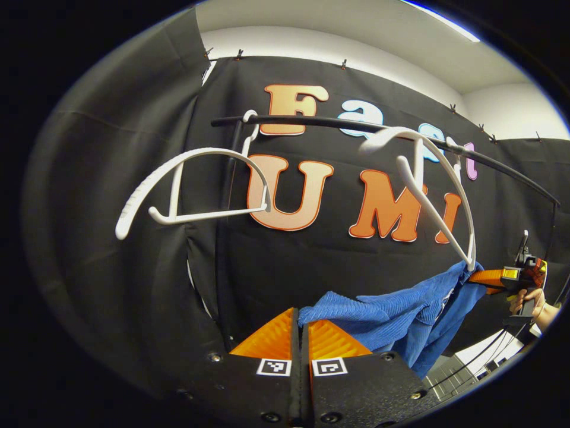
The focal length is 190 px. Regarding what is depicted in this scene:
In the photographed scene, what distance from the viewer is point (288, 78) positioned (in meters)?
0.625

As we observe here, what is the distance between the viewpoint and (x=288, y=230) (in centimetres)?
69.5

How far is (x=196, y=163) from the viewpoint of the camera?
650mm

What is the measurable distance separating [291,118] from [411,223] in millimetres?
737

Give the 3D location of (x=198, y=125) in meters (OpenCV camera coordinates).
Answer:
(-0.354, -0.397, 0.627)

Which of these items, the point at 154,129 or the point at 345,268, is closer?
the point at 154,129

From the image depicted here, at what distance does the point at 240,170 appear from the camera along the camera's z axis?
666mm

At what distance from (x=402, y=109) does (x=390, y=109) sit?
0.256 feet

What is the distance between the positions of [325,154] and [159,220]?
0.630 meters

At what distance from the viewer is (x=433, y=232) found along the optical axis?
0.714 m

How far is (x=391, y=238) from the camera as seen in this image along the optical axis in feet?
2.322

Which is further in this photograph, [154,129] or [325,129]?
[325,129]

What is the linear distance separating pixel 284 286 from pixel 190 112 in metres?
0.913

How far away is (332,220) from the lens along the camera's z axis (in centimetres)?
69.4

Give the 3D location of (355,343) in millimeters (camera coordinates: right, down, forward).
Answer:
(36, 81, 75)

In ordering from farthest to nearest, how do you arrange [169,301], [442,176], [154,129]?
[442,176] > [169,301] > [154,129]

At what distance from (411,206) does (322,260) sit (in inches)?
18.44

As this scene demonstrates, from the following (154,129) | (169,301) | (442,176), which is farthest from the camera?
(442,176)

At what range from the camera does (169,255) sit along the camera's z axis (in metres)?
0.612

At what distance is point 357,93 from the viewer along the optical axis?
0.642 metres

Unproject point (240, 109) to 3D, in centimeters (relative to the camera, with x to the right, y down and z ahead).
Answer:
(-18.6, -47.1, 63.4)

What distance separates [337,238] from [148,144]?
2.511ft
